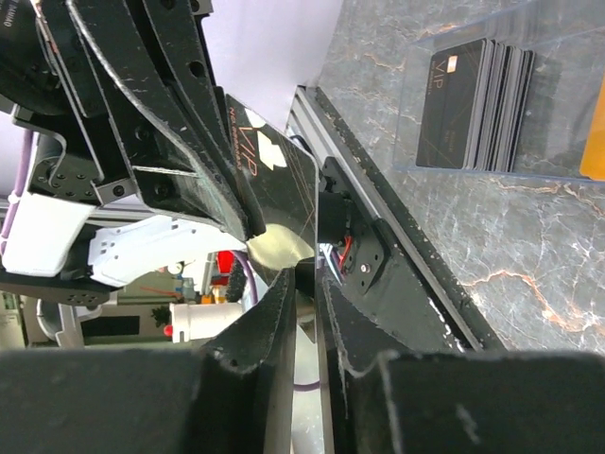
**Is point (403, 113) nearer to the camera than point (430, 144), or the other way round?
[A] point (430, 144) [B] point (403, 113)**
[A] point (430, 144)

**Which sits further from the lens, point (304, 109) or point (501, 202)?
[A] point (304, 109) [B] point (501, 202)**
[A] point (304, 109)

**Distance of point (2, 82) from the lens?
[A] 5.1 inches [B] 9.3 inches [C] 2.8 inches [D] 1.5 inches**
[B] 9.3 inches

